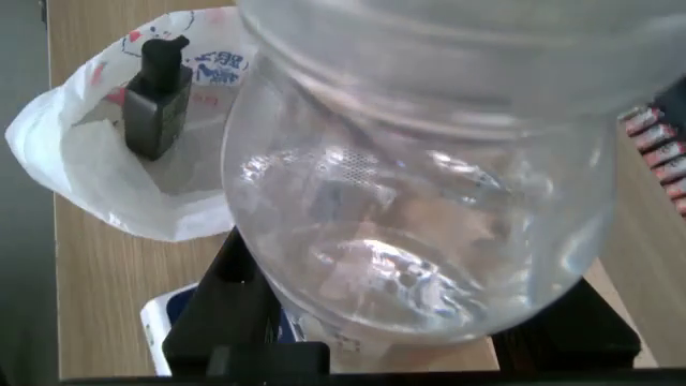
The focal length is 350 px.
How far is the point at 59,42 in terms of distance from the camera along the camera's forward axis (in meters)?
0.377

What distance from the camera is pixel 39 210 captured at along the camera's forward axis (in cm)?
82.1

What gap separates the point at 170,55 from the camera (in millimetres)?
338

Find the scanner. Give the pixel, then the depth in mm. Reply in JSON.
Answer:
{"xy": [158, 314], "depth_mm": 302}

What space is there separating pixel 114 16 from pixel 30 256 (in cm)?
67.0

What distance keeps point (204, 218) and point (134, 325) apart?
12.0 cm

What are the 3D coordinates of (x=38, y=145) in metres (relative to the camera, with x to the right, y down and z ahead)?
(-0.247, -0.038, 0.283)

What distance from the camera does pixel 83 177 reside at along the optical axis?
29.2cm

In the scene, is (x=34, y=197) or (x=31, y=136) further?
(x=34, y=197)

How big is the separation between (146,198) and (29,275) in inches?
26.22

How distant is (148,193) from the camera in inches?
14.15

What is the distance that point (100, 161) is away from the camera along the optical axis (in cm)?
33.6

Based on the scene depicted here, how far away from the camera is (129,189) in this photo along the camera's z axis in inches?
13.48

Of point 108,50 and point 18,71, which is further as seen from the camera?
point 18,71

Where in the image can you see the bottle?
(430, 214)

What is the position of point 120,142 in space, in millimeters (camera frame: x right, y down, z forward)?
(-234, -52, 368)

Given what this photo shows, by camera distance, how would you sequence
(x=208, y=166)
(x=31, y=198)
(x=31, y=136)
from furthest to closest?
(x=31, y=198) > (x=208, y=166) > (x=31, y=136)

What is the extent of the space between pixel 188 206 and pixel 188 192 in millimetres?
27

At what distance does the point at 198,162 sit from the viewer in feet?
1.376
